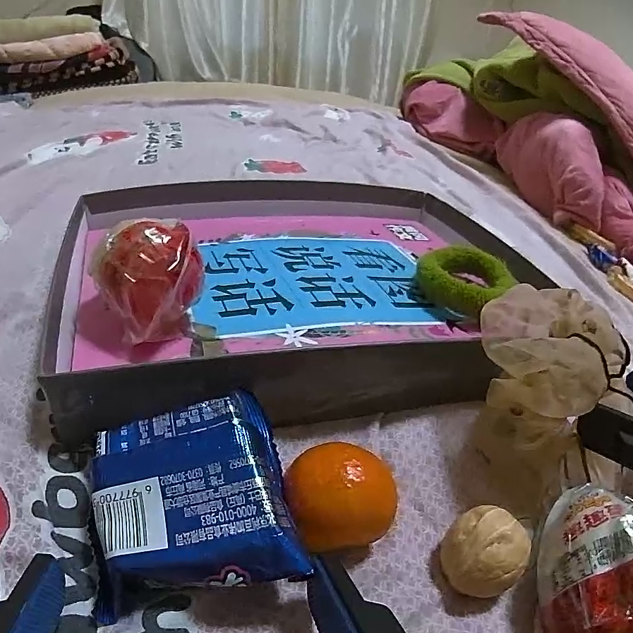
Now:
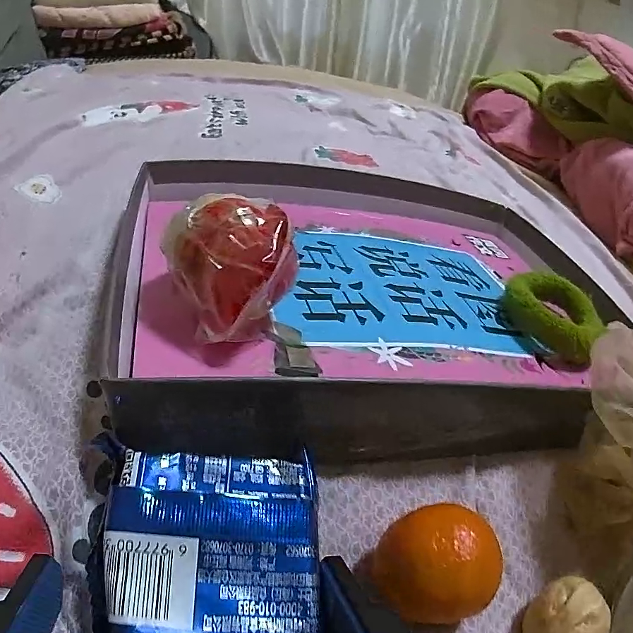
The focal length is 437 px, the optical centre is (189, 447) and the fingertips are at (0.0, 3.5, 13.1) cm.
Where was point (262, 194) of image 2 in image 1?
[177, 213]
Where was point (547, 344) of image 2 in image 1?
[459, 310]
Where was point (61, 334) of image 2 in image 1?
[14, 354]
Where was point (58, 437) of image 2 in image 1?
[12, 431]
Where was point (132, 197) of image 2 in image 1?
[69, 229]
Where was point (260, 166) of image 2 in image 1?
[187, 187]
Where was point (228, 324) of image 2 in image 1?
[144, 327]
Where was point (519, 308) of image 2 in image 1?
[427, 282]
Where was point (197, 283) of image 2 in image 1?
[118, 296]
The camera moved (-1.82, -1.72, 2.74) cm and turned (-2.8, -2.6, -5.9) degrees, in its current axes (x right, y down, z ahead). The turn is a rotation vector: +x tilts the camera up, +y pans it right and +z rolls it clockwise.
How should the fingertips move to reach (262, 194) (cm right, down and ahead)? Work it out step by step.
Same point in image 1: (177, 213)
Lens distortion: too large to triangulate
Depth by eye ≈ 26.3 cm
Right of the camera ≈ 5.0 cm
Down from the camera ≈ -17.5 cm
Offset = (right, down, depth) − fingertips = (5.0, -17.5, 26.3) − (0.0, 3.5, 13.1) = (5.0, -21.0, 13.2) cm
If I closed now, would that point be between the fingertips? no
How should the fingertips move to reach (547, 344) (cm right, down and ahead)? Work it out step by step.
Same point in image 1: (459, 310)
Lens distortion: too large to triangulate
Depth by eye ≈ 16.5 cm
Right of the camera ≈ 18.5 cm
Down from the camera ≈ -5.4 cm
Offset = (right, down, depth) − fingertips = (18.5, -5.4, 16.5) − (0.0, 3.5, 13.1) = (18.5, -8.9, 3.4) cm
If I closed now, would that point be between the fingertips? no
